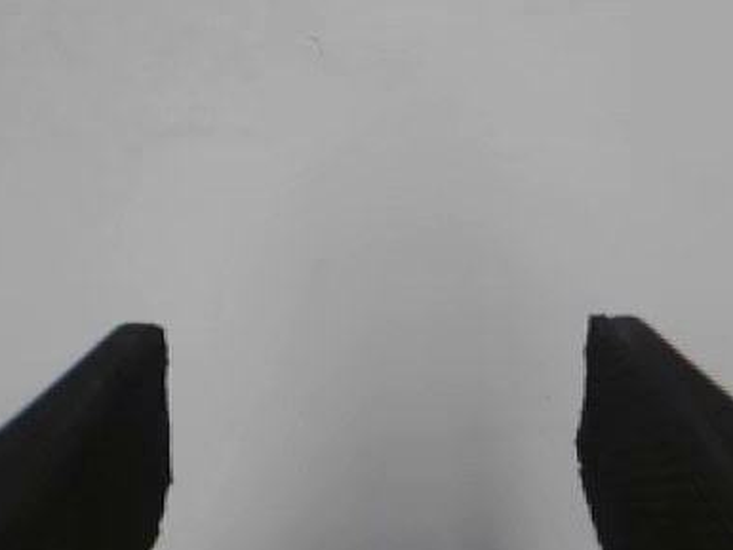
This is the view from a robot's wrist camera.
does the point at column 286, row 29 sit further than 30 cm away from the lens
yes

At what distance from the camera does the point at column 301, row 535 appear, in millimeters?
347

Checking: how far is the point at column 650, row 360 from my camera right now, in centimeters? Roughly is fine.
10

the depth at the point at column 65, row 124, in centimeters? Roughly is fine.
43

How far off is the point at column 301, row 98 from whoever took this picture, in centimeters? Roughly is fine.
45

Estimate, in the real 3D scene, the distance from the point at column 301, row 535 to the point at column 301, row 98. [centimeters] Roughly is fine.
21

